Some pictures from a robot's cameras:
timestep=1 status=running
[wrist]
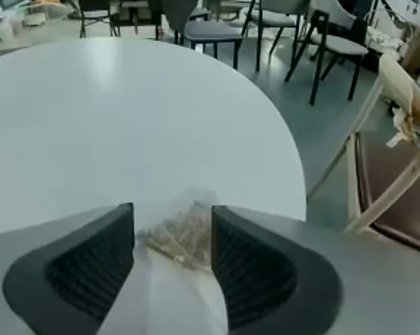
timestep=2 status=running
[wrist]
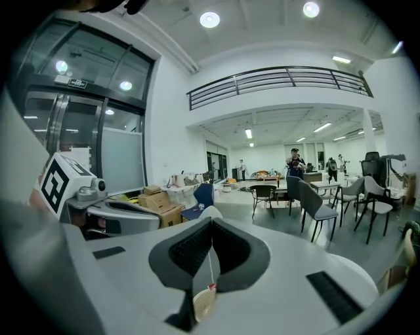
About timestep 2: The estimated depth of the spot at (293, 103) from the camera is 5.5 feet.
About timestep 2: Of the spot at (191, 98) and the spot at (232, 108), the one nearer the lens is the spot at (232, 108).
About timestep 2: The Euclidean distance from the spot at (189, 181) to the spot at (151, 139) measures 4.2 feet.
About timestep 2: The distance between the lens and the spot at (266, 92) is 6.3 feet.
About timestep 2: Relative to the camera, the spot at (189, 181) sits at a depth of 6.8 feet.
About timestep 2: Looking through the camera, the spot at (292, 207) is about 6.2 feet away.
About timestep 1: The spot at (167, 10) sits 3.8 feet from the camera.
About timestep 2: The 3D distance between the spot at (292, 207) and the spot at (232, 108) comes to 9.5 feet.
